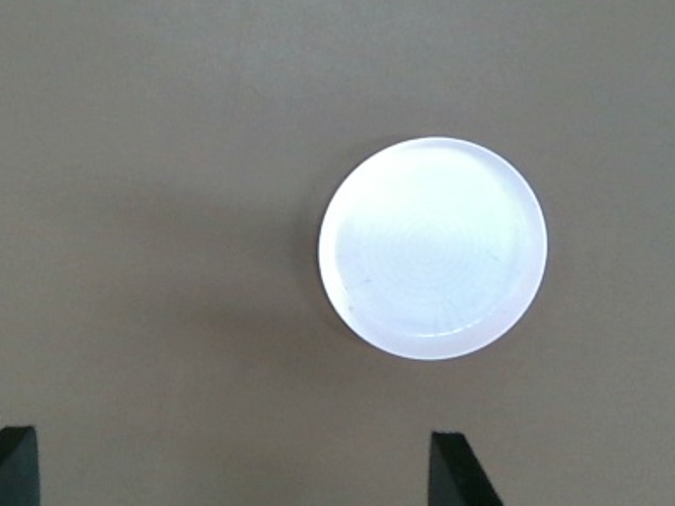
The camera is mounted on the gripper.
the white plate at <434, 247> side-to-side offset from the fingertips (cm; positive means left)	-13.9
gripper advance needed to reach the white plate at <434, 247> (cm)	38.9
